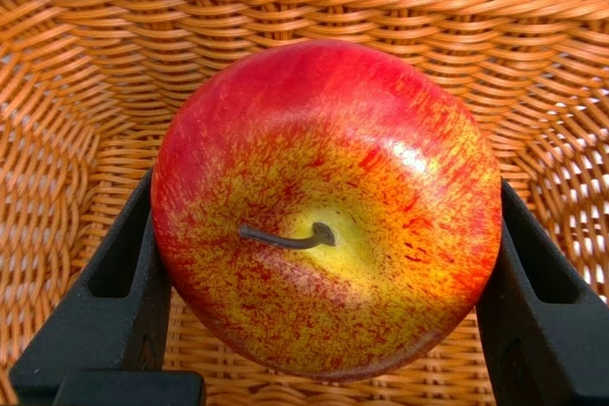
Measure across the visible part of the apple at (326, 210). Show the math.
Physical span ≈ 6.8 cm
Edge pixels: (182, 107), (468, 312)
Span in the image = √((468 − 182)² + (312 − 107)²) = 352 px
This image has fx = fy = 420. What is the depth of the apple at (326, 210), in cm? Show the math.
Depth = focal length × physical span ÷ span in the image = 420 × 6.8 ÷ 352 = 8.1 cm
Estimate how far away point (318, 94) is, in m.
0.072
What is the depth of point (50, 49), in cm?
17.3
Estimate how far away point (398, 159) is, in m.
0.071
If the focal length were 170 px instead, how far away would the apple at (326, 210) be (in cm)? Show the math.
Depth = focal length × physical span ÷ span in the image = 170 × 6.8 ÷ 352 = 3.3 cm
